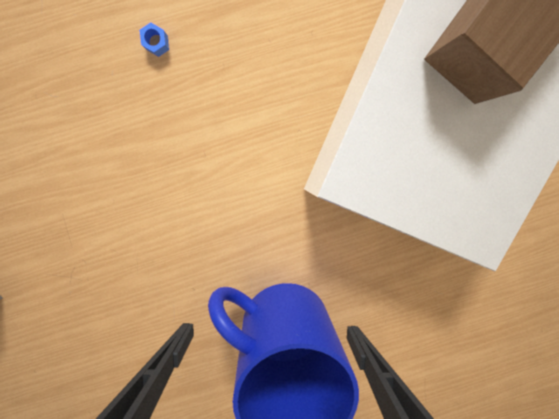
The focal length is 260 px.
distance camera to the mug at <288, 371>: 21.7 cm
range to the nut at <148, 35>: 17.9 cm
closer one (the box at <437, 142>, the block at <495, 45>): The block
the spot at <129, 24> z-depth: 18.1 cm
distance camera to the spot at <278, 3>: 18.4 cm
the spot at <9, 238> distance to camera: 20.0 cm
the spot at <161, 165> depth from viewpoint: 19.8 cm
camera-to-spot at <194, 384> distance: 23.1 cm
